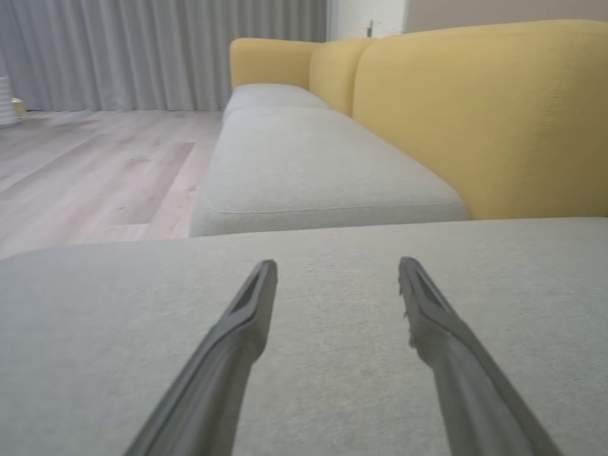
range to the spot at pixel (218,278) - 12.4 inches
the spot at pixel (309,135) depth (from camera) - 36.0 inches
the spot at pixel (377,256)/the spot at pixel (135,220) farther from lens - The spot at pixel (135,220)
the spot at pixel (180,220) z distance from camera - 49.0 inches
